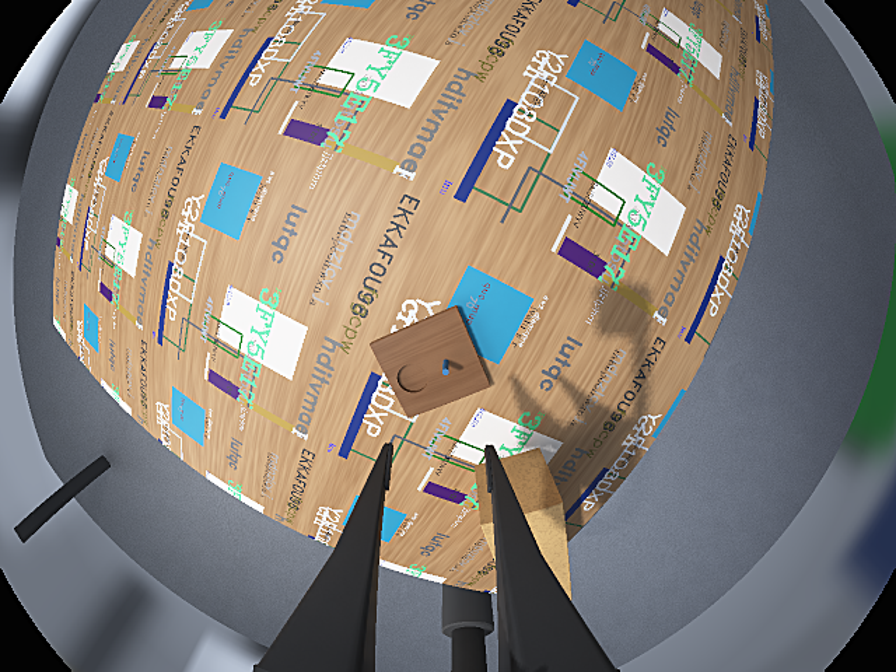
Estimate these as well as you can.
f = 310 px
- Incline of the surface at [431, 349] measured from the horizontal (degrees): 0
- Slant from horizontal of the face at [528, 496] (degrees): 90
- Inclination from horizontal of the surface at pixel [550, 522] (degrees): 0
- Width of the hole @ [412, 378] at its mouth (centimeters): 2.5
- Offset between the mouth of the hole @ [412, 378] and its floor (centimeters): 0.4
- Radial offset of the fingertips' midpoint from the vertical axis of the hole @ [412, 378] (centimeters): 3.8
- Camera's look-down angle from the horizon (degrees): 76
